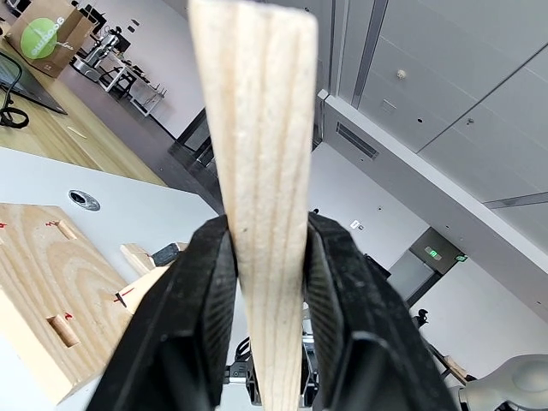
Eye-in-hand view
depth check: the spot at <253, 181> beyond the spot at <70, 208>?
No.
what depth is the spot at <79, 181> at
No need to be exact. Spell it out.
Five hundred twenty-six millimetres.
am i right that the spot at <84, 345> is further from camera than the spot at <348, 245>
Yes.
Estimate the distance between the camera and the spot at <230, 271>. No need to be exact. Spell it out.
Seventy-four millimetres.
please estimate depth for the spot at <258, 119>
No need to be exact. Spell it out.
Sixty-two millimetres.
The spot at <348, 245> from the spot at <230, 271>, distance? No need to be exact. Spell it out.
Thirty-four millimetres.
